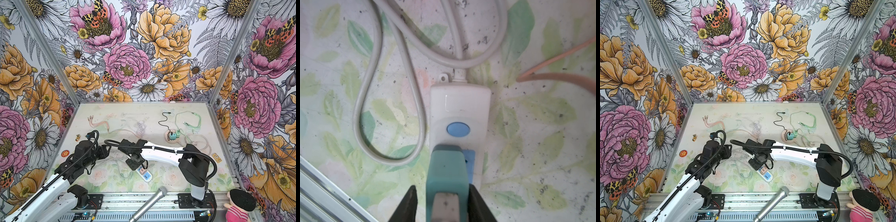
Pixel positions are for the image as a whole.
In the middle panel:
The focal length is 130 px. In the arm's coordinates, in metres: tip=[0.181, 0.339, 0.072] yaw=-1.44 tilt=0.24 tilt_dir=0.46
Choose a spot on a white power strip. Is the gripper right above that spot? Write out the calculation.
White power strip: at (459, 105)
Where the gripper would land: (440, 192)
Error right in the picture: about 0.014 m
Error up in the picture: about 0.053 m
Picture right, in the arm's axes = (cos(yaw), sin(yaw)) = (cos(-1.44), sin(-1.44)) = (0.130, -0.991)
Picture up, in the arm's axes = (-sin(yaw), cos(yaw)) = (0.991, 0.130)
Move = error right * picture right + error up * picture up = 0.014 * (0.130, -0.991) + 0.053 * (0.991, 0.130) = (0.054, -0.007) m
New position = tip + move = (0.181, 0.339) + (0.054, -0.007) = (0.235, 0.332) m
Length of the move = sqrt(0.054^2 + (-0.007)^2) = 0.054 m
Lined up (within 0.02 m)? 0.054 >= 0.02, so no
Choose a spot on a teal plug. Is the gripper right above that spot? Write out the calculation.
Teal plug: at (446, 167)
Where the gripper would land: (440, 192)
Error right in the picture: about 0.004 m
Error up in the picture: about 0.019 m
Picture right, in the arm's axes = (cos(yaw), sin(yaw)) = (cos(-1.44), sin(-1.44)) = (0.130, -0.991)
Picture up, in the arm's axes = (-sin(yaw), cos(yaw)) = (0.991, 0.130)
Move = error right * picture right + error up * picture up = 0.004 * (0.130, -0.991) + 0.019 * (0.991, 0.130) = (0.019, -0.001) m
New position = tip + move = (0.181, 0.339) + (0.019, -0.001) = (0.200, 0.338) m
Length of the move = sqrt(0.019^2 + (-0.001)^2) = 0.019 m
Lined up (within 0.02 m)? 0.019 < 0.02, so yes
